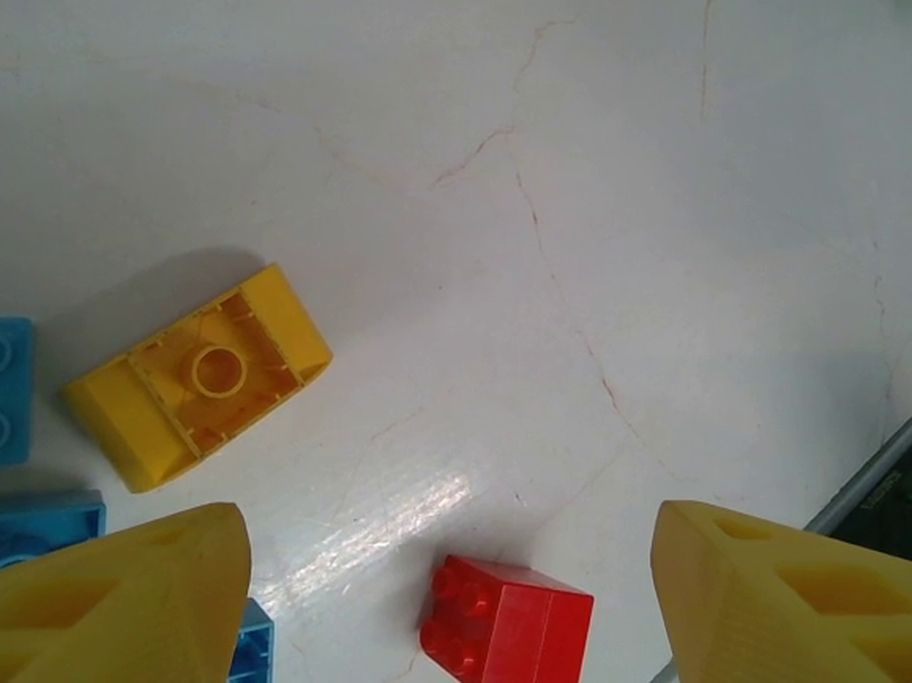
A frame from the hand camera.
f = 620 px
Which vertical direction in the image leads the gripper away from the red lego at (x=505, y=623)? Up.
Which direction must the upturned yellow lego at (x=194, y=376) be moved, horizontally, to be centred in the photograph? Right.
is the gripper right of the red lego at (x=505, y=623)? Write 1 for yes and 0 for no. 0
To head to the red lego at (x=505, y=623), should the upturned yellow lego at (x=194, y=376) move down or up in the image? Down.
